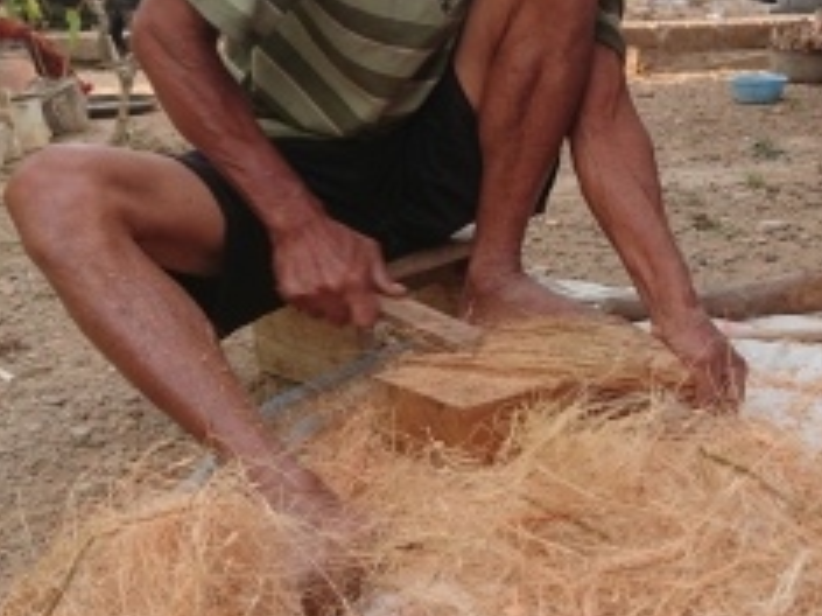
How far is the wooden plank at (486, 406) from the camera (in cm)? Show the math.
Edge pixels: (385, 368), (561, 399)
Actual size ≈ 27.4 cm
Size in the image = √((561 - 385)² + (399 - 368)²) = 179 px
Focal length ≈ 1260 px
Depth = focal length · actual size / size in the image = 1260 · 27.4 / 179 = 192.9 cm
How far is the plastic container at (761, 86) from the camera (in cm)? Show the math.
Edge pixels: (730, 88), (786, 88)
Actual size ≈ 34.8 cm
Size in the image = 786 - 730 = 56 px
Depth = focal length · actual size / size in the image = 1260 · 34.8 / 56 = 783.0 cm
